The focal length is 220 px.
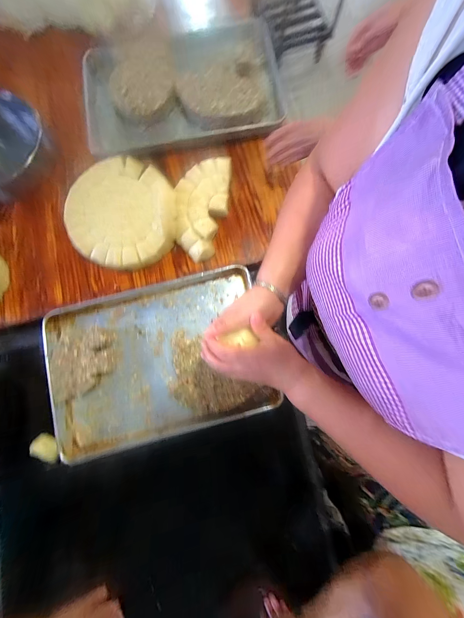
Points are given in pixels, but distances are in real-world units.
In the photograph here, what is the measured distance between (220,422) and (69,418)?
42.2 cm

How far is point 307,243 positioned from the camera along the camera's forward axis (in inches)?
12.44

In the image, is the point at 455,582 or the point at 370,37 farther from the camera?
the point at 370,37

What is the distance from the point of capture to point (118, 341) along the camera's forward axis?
64.7cm

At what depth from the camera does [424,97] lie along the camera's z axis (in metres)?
0.150

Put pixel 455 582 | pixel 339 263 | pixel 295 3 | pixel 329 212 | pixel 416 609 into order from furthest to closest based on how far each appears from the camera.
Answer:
pixel 295 3
pixel 455 582
pixel 416 609
pixel 329 212
pixel 339 263

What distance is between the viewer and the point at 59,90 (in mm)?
897

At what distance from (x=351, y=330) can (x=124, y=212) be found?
0.667 meters

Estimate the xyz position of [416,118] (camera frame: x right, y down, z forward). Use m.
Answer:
(0.134, -0.138, 0.158)

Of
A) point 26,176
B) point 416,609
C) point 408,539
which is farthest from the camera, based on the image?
point 26,176

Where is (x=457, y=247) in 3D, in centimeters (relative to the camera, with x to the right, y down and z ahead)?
(15.8, -4.4, 15.3)

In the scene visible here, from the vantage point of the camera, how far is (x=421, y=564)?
43.8 cm

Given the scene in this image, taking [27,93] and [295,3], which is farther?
[295,3]

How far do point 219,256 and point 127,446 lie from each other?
1.871ft

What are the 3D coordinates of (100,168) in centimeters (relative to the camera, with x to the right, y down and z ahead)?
(-38.3, -41.0, 63.5)

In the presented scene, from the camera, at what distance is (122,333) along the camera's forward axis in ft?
2.135

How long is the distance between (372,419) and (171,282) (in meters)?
0.544

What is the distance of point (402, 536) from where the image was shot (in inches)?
19.67

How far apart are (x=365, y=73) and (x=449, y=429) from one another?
879 mm

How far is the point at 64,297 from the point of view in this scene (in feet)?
2.059

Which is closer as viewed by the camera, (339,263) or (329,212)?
(339,263)

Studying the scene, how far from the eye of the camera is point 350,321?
233mm

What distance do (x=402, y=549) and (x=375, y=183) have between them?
73.5 cm
